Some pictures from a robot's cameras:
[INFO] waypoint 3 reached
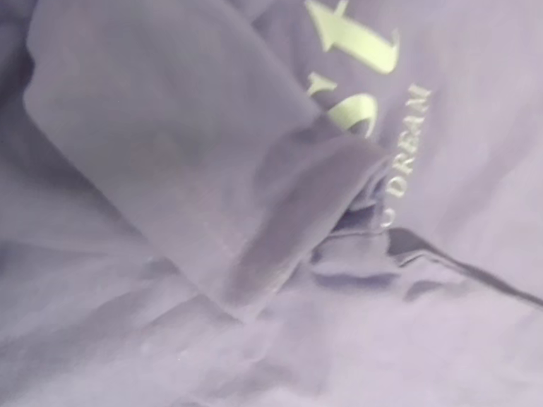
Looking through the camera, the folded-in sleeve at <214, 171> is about 16.8 cm away.
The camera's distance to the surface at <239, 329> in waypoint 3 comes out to 17.5 cm.
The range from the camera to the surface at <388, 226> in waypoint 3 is 19.1 cm.
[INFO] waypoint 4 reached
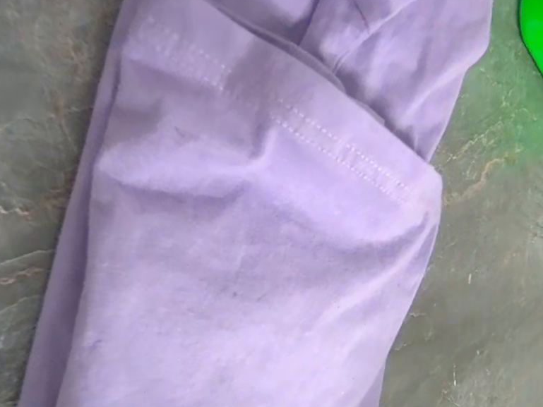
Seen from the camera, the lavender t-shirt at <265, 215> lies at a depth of 19.1 cm.
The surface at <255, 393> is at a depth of 18.7 cm.
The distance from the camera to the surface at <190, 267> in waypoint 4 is 16.5 cm.
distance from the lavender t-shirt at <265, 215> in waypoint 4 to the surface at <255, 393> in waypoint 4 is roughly 6.6 cm
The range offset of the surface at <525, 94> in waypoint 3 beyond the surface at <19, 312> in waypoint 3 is 5.6 cm.
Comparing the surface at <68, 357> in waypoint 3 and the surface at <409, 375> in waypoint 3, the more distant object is the surface at <409, 375> in waypoint 3.
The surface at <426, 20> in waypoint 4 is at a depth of 26.4 cm.
